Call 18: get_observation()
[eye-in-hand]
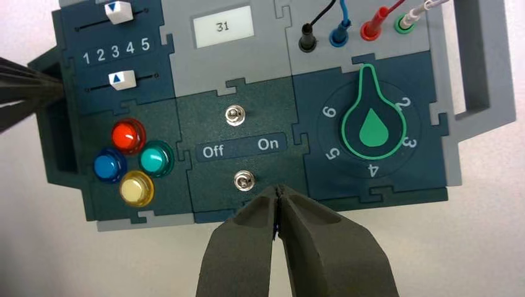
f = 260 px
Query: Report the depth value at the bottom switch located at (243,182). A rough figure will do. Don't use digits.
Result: Twenty-one centimetres.
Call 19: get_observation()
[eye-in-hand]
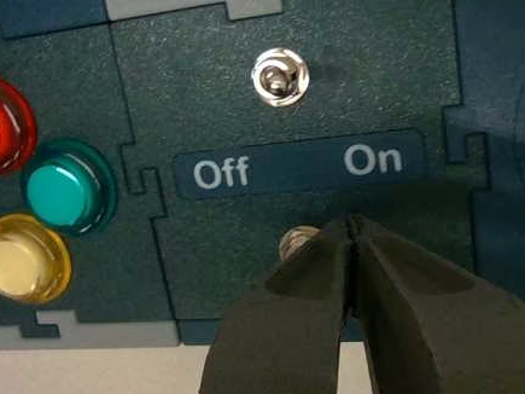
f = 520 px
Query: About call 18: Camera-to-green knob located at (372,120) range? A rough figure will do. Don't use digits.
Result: Eighteen centimetres.
